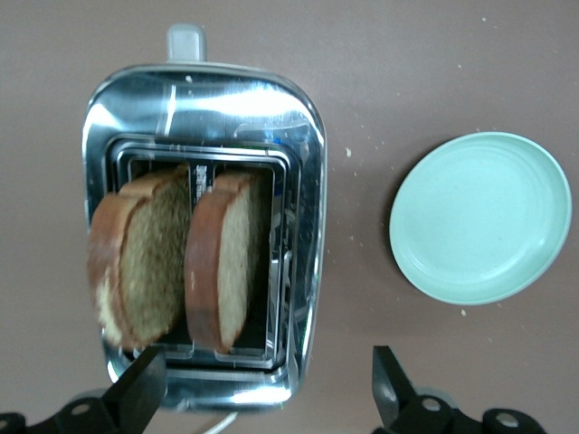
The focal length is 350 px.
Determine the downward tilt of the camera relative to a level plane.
~75 deg
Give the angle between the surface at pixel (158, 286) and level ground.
~82 deg
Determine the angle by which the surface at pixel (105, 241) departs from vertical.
~68 deg
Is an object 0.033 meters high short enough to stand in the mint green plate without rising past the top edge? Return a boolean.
false
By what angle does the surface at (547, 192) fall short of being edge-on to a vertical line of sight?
~64 deg
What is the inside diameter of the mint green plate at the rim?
~0.188 meters
